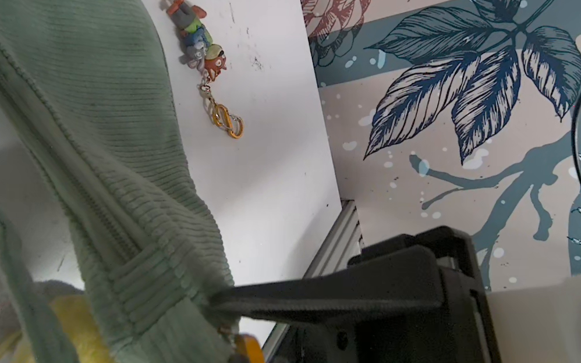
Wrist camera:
How much distance separates the camera from the small figurine keychain located at (202,54)? I need it in centimeters. Digits only.
Answer: 36.2
What distance is there between the point at (198,20) and the small figurine keychain located at (202,54)? I need it in centimeters. Digits only.
Answer: 2.9
how far away is the point at (111,24) from the camera in this shot
I need it in centimeters. Digits only.
Answer: 23.3
